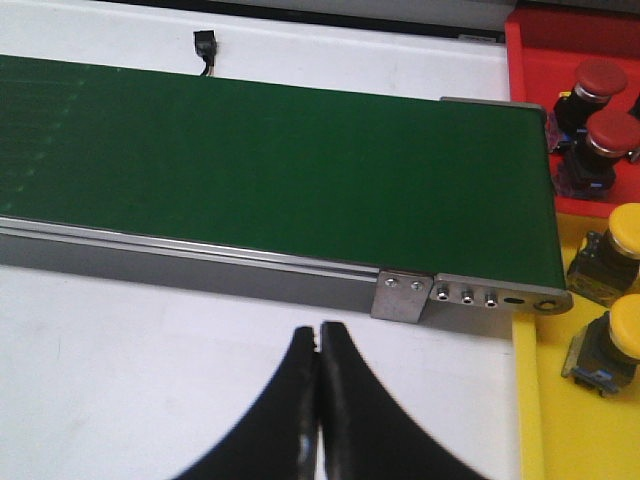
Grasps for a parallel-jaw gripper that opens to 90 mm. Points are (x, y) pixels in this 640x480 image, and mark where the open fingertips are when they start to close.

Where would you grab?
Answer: [[185, 54], [226, 53]]

